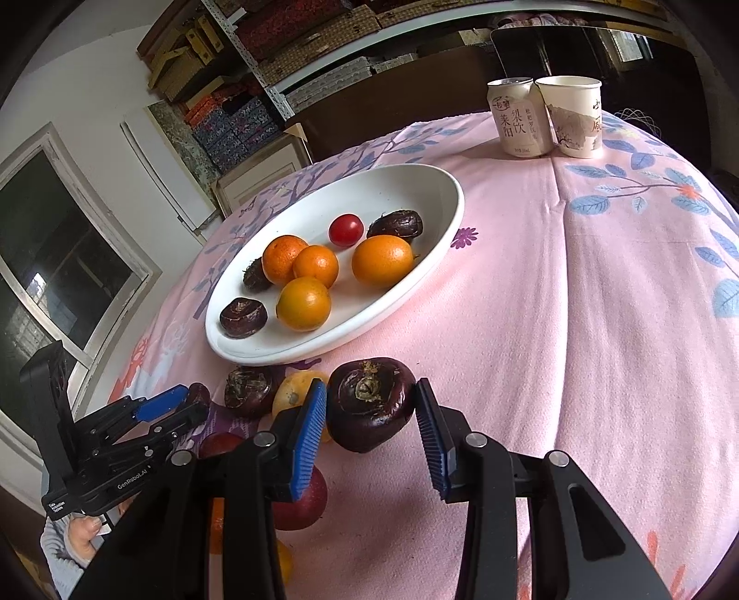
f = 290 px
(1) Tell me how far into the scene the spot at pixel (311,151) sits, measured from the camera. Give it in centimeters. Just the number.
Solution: 107.2
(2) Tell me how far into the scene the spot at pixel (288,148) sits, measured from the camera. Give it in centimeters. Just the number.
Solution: 106.0
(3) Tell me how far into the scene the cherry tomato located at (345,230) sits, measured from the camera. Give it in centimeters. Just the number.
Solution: 24.0
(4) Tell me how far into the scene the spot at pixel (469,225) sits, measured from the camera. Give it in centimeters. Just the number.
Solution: 21.2
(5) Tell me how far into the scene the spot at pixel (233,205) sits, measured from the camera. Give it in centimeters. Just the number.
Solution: 132.0
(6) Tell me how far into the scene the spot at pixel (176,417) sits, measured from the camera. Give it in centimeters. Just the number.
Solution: 16.7
